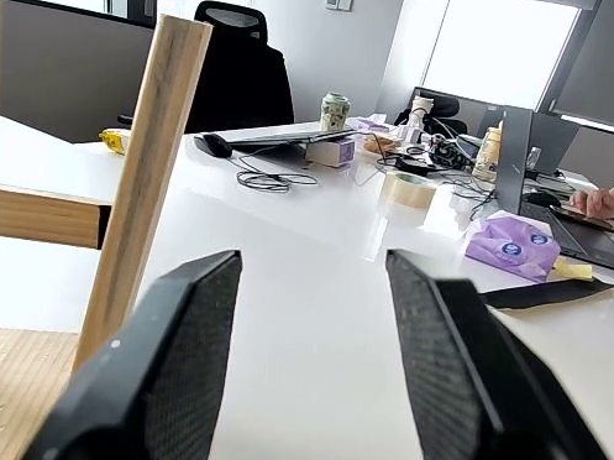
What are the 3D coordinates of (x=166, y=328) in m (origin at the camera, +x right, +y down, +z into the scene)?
(-0.023, 0.016, 0.064)

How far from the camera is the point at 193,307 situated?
7.1 centimetres

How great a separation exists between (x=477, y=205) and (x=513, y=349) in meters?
0.76

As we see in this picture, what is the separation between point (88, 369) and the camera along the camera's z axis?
5.9 cm

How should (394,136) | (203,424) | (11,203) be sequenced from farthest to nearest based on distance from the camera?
1. (394,136)
2. (11,203)
3. (203,424)

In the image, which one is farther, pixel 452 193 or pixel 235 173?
pixel 452 193

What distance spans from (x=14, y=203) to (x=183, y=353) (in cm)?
15.4

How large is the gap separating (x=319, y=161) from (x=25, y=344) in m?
0.62

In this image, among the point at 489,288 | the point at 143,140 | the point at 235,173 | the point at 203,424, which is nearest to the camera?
the point at 203,424

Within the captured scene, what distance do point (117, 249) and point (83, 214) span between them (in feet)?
0.18

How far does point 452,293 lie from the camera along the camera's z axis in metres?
0.07

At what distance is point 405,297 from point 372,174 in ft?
2.34

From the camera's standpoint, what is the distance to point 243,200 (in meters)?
0.53

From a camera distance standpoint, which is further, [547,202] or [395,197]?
[547,202]

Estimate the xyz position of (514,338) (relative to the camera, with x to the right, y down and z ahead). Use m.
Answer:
(0.035, 0.018, 0.061)

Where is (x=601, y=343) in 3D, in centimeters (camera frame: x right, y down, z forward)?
(29.9, 11.5, 36.4)

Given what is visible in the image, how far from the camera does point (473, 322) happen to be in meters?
0.06

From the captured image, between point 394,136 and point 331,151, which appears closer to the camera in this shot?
point 331,151

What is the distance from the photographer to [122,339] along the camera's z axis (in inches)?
2.47

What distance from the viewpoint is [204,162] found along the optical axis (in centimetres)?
64.0

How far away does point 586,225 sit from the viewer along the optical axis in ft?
2.52

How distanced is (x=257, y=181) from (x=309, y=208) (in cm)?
11.5

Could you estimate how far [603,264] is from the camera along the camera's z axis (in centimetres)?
56.9
